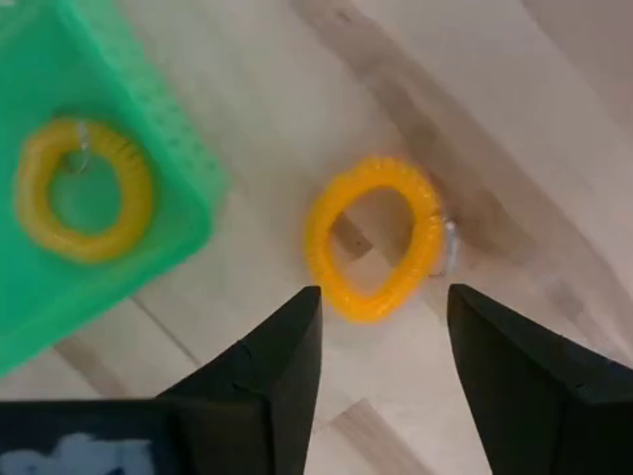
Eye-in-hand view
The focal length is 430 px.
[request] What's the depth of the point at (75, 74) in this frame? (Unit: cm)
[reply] The camera is 16.0 cm from the point at (75, 74).
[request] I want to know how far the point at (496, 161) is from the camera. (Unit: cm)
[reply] Somewhere near 14.7 cm.
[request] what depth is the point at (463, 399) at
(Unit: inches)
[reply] That's 6.8 in.
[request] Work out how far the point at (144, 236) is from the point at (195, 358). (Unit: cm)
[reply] Just about 5.4 cm.
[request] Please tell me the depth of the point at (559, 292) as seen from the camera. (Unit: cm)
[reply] The point at (559, 292) sits about 15.6 cm away.
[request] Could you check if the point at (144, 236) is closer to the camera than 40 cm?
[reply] yes
